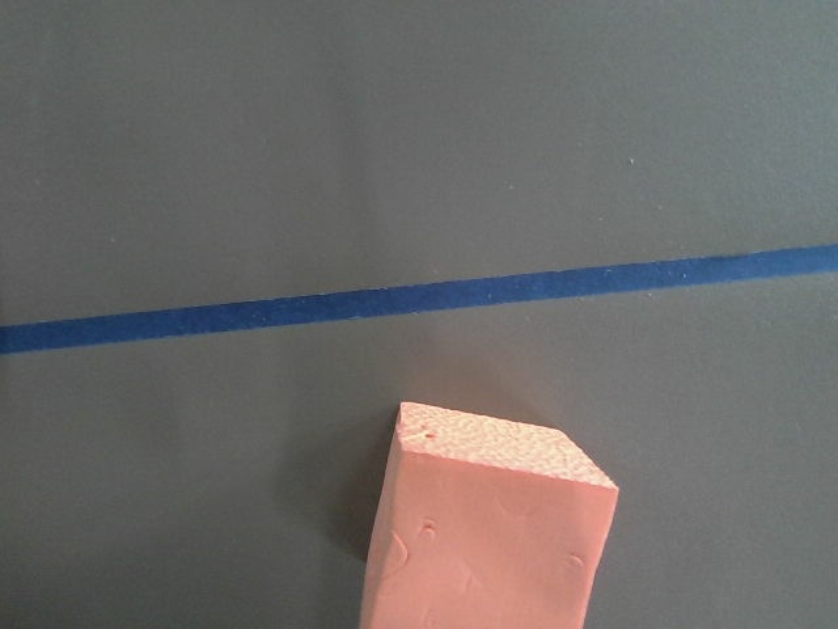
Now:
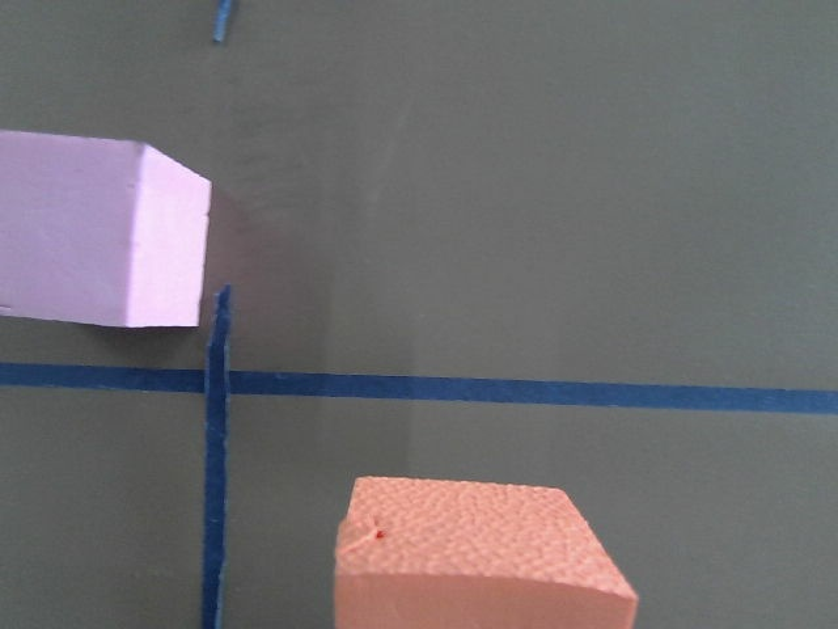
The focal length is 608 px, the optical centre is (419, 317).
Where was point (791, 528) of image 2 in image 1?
[584, 431]
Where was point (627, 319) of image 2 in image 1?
[359, 210]
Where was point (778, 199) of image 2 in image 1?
[524, 38]
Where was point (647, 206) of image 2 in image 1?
[363, 66]
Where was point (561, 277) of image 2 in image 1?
[269, 168]
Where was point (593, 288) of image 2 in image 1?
[311, 178]
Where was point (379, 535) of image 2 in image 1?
moved
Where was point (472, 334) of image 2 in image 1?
[170, 254]
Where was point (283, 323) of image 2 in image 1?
out of view
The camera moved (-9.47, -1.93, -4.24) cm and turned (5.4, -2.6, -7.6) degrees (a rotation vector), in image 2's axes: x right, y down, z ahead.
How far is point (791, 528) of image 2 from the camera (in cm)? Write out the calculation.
Match in image 1: (584, 431)
Lens distortion: small
Without the rotation = (584, 431) rotated by (-5.4, 2.6, 7.6) degrees = (597, 517)
Shift in x = 597 - 791 = -194 px
Pixels from centre = 597 - 419 = 178 px
Depth = (focal length * move right - pixels from centre * move ahead) / shift = (608 * (-9.47) - 178 * (-4.24)) / (-194) = (-5757.76 - (-754.72)) / (-194) = -5003.04 / (-194) = 25.8 cm
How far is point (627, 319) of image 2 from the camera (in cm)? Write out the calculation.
Match in image 1: (359, 210)
Lens distortion: small
Without the rotation = (359, 210) rotated by (-5.4, 2.6, 7.6) degrees = (398, 263)
Shift in x = 398 - 627 = -229 px
Pixels from centre = 398 - 419 = -21 px
Depth = (focal length * move right - pixels from centre * move ahead) / shift = (608 * (-9.47) - (-21) * (-4.24)) / (-229) = (-5757.76 - 89.04) / (-229) = -5846.8 / (-229) = 25.5 cm
